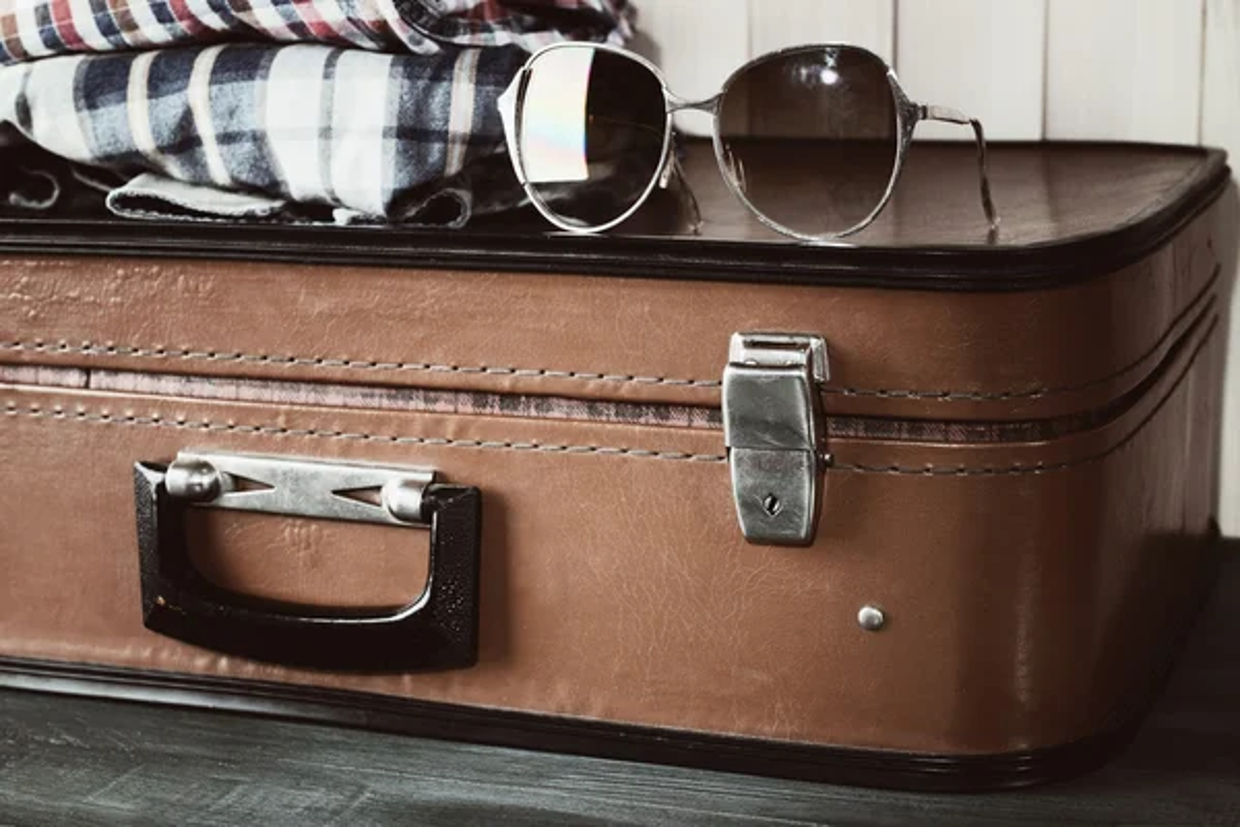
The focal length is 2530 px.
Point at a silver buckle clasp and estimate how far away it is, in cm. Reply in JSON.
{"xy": [776, 433], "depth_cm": 76.5}
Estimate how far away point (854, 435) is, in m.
0.77
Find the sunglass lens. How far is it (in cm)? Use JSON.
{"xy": [811, 137], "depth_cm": 90.5}
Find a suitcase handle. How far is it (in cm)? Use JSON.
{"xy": [308, 635], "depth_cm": 81.9}
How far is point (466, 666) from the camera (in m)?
0.81
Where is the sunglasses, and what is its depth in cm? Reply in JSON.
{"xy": [757, 135], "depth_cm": 86.9}
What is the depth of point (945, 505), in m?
0.77
